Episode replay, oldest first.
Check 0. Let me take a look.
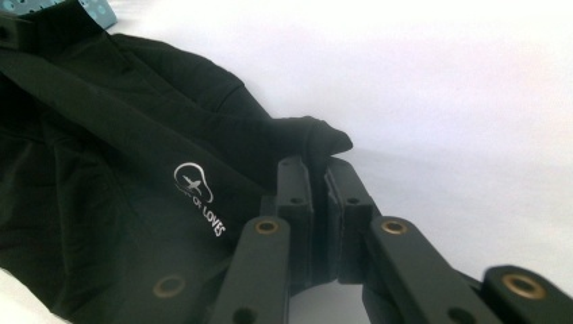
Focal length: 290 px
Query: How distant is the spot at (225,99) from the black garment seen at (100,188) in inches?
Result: 3.8
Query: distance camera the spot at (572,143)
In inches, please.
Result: 6.0
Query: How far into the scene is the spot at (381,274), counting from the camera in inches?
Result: 2.6
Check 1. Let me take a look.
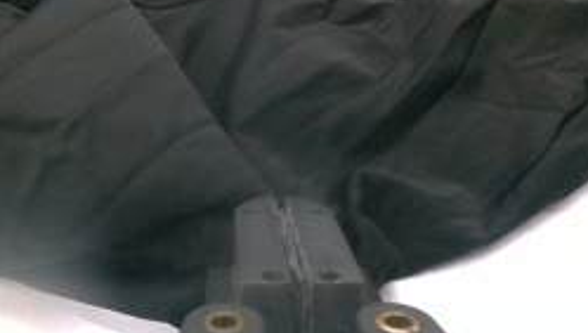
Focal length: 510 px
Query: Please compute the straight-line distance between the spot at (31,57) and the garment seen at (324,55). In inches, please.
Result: 3.9
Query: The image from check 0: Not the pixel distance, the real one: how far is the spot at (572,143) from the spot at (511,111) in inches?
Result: 1.3
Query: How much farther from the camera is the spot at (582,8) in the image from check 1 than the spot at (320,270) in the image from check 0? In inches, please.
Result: 4.1
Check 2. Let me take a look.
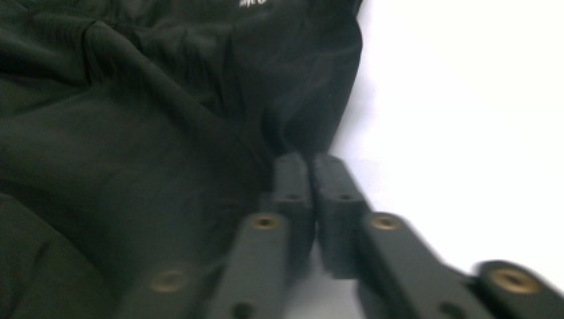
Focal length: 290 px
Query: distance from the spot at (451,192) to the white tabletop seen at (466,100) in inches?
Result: 2.3
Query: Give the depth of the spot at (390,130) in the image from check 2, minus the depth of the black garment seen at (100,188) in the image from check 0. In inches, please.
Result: -1.4
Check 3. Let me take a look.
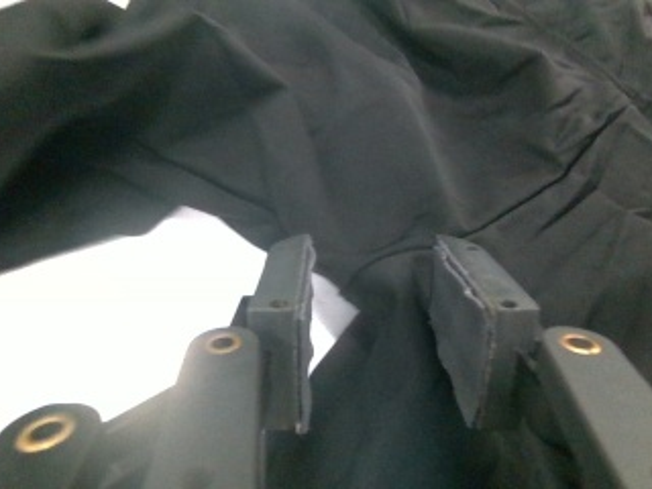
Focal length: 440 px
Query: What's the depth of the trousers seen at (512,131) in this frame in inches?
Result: 6.8
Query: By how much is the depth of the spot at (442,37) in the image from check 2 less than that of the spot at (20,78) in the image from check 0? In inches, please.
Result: 1.2
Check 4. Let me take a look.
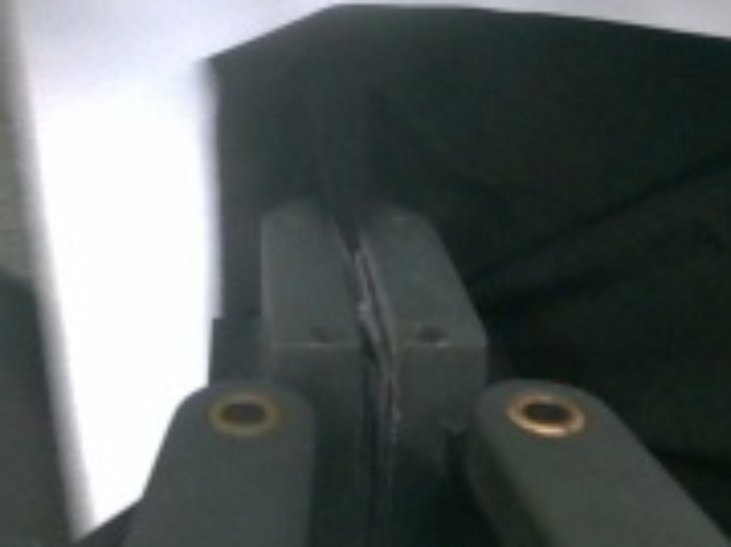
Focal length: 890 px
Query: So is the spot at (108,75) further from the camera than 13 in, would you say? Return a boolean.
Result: false
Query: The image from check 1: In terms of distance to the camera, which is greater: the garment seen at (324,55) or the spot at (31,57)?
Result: garment seen at (324,55)
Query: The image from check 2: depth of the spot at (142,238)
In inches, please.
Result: 4.3
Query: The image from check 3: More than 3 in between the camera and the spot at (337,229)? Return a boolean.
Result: true
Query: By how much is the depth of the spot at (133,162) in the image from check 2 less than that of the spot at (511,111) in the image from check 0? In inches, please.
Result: 1.2
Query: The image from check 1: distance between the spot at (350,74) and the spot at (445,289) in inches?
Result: 3.1
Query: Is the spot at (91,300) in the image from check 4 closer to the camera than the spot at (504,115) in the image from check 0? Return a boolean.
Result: true
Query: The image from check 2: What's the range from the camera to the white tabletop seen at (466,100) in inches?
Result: 5.9
